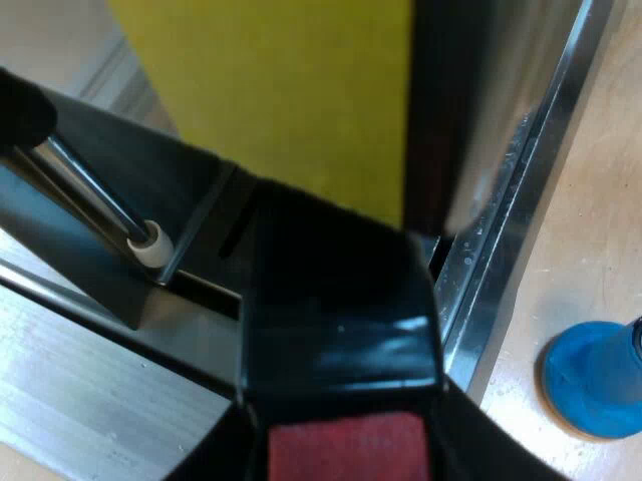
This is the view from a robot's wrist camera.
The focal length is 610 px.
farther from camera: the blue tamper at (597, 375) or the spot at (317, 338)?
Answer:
The blue tamper at (597, 375).
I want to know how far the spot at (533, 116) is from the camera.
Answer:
Around 26.7 centimeters.
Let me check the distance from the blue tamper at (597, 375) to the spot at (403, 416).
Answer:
Around 18.9 centimeters.
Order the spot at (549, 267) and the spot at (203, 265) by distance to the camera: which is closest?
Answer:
The spot at (203, 265).
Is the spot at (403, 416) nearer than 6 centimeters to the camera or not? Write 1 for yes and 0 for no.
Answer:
0
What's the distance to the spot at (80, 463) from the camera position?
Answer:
Around 23.0 centimeters.
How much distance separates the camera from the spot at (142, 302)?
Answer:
Around 24.8 centimeters.
